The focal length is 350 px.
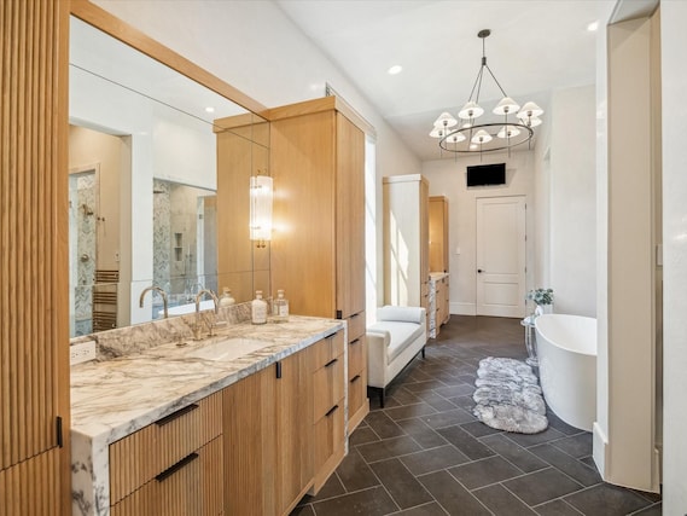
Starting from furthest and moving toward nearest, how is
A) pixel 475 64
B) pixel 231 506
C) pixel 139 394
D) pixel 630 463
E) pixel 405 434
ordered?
pixel 475 64 > pixel 405 434 > pixel 630 463 > pixel 231 506 > pixel 139 394

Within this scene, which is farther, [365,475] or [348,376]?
[348,376]

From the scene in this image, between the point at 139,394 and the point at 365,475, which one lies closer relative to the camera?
the point at 139,394

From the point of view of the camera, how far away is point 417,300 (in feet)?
15.9

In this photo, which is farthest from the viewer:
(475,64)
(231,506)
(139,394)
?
(475,64)

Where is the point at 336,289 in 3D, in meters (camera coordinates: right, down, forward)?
(-0.05, 0.22, 2.40)

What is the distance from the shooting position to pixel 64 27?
2.91ft

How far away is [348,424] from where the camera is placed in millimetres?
2521

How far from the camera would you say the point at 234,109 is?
2.28 metres

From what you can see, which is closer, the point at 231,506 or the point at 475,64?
the point at 231,506

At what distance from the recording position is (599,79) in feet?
7.45

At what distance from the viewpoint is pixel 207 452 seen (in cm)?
121

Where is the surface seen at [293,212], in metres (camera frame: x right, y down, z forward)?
(-0.36, -0.33, 2.51)

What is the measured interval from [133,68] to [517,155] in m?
7.05

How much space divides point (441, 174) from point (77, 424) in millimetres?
7554

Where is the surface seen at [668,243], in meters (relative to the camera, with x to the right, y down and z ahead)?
(1.06, -0.05, 1.16)

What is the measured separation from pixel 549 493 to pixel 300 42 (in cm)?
373

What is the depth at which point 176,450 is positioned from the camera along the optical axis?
109 centimetres

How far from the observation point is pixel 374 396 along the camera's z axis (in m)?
3.25

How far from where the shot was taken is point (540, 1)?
282 cm

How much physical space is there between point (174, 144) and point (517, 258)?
6785 mm

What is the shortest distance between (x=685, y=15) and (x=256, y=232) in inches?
87.3

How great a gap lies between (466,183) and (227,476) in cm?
712
